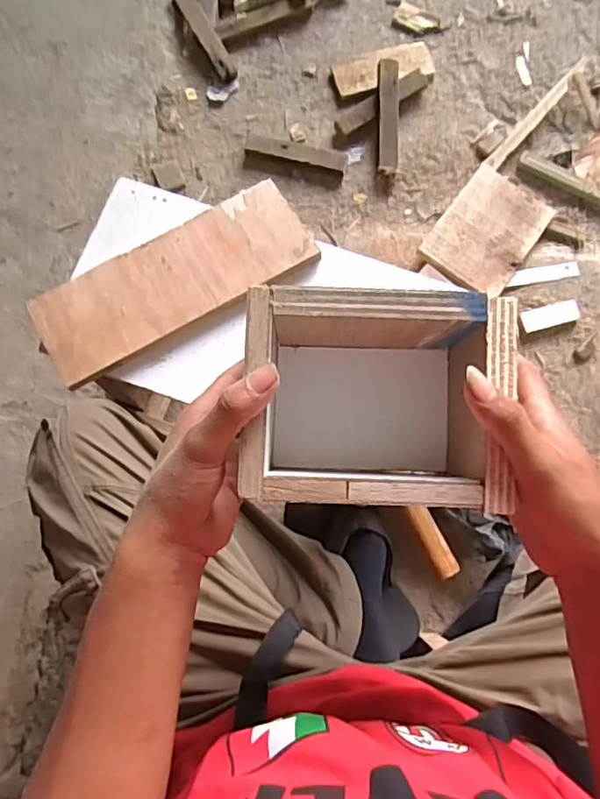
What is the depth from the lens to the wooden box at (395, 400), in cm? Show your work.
Edge pixels: (245, 372), (516, 372)
True size across the line of sight ~ 17.6 cm
Apparent size = 516 - 245 = 271 px
Focal length ~ 570 px
Distance = focal length * true size / apparent size = 570 * 17.6 / 271 = 37.0 cm
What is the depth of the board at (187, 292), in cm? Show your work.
Edge pixels: (45, 351), (296, 215)
True size across the line of sight ~ 30.3 cm
Apparent size = sqrt((296 - 45)**2 + (351 - 215)**2) = 285 px
Distance = focal length * true size / apparent size = 570 * 30.3 / 285 = 60.6 cm
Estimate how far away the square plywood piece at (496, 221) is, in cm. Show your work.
Edge pixels: (520, 186), (450, 280)
True size across the line of sight ~ 18.5 cm
Apparent size = sqrt((520 - 450)**2 + (280 - 186)**2) = 117 px
Distance = focal length * true size / apparent size = 570 * 18.5 / 117 = 90.1 cm
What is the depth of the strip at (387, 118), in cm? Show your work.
Edge pixels: (388, 58), (387, 178)
True size across the line of sight ~ 19.6 cm
Apparent size = sqrt((388 - 387)**2 + (178 - 58)**2) = 120 px
Distance = focal length * true size / apparent size = 570 * 19.6 / 120 = 93.1 cm
